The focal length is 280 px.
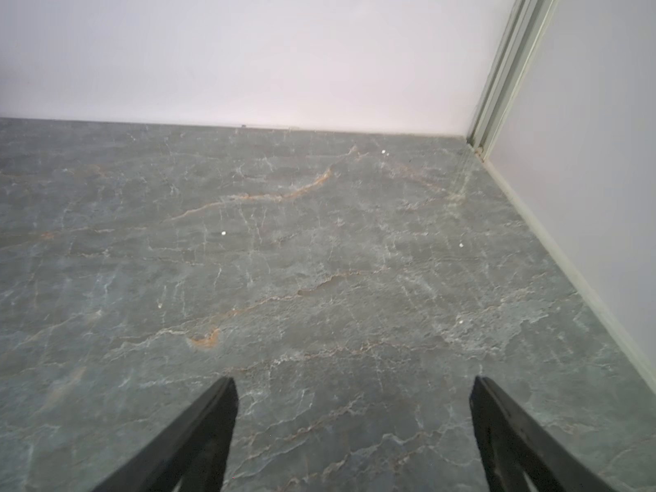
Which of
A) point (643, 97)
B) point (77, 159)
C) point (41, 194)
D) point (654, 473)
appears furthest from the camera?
point (77, 159)

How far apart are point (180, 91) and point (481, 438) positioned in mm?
465

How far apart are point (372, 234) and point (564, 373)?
0.175 metres

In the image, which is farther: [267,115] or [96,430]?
[267,115]

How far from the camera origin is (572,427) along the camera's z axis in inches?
6.22

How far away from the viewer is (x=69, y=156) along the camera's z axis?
0.348 metres

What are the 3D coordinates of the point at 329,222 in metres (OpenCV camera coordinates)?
(0.003, -0.023, 0.276)

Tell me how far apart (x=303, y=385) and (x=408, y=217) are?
0.182m

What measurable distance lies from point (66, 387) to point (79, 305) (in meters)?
0.057

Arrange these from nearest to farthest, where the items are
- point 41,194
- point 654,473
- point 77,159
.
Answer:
point 654,473 < point 41,194 < point 77,159

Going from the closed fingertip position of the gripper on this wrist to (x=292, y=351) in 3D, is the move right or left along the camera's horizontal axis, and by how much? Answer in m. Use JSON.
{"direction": "left", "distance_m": 0.032}

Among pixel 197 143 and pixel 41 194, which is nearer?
pixel 41 194

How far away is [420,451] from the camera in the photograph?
0.502 ft

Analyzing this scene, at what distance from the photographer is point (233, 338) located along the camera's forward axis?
198mm

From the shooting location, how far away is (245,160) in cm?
35.0

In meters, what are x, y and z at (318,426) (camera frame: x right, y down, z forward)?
(-0.005, 0.096, 0.162)

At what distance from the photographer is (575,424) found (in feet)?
0.521

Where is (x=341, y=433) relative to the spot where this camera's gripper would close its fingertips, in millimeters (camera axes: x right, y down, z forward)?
(-1, 51, 64)

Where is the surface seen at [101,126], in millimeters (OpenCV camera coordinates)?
(-305, -152, 399)

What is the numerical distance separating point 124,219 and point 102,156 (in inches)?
5.18

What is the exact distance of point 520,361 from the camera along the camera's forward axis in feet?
0.603

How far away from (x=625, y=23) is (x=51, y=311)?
0.517m

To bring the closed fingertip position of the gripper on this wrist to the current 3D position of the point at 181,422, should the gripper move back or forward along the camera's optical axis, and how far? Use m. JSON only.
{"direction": "back", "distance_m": 0.017}

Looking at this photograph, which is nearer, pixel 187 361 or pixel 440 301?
pixel 187 361

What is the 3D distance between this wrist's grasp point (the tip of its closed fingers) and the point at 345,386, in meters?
0.087

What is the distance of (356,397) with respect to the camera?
0.563ft

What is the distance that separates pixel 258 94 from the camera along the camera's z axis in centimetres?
39.1
